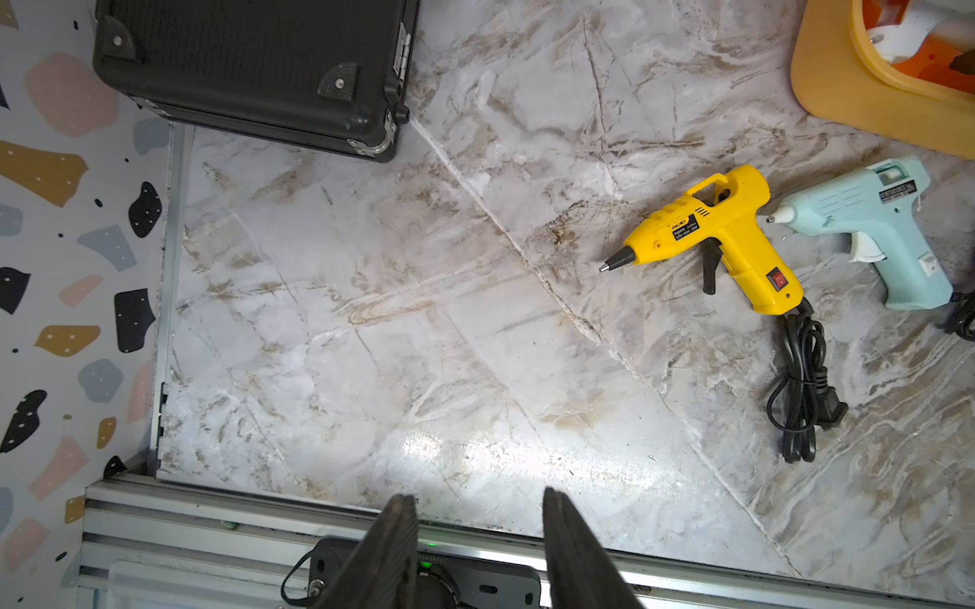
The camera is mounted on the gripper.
**Question:** If the gripper closed right now aiming at the teal glue gun at (861, 204), on which side of the gripper, from the camera's view, would the teal glue gun at (861, 204) be left behind, left or right?
**Answer:** right

**Question:** Which way must the camera pan, left or right, for the teal glue gun at (861, 204) to leave the frame without ever passing the middle?
**Answer:** left

**Question:** Does a rightward nudge carry the black case at (286, 70) away from the centre or toward the centre of the image?
**Answer:** toward the centre

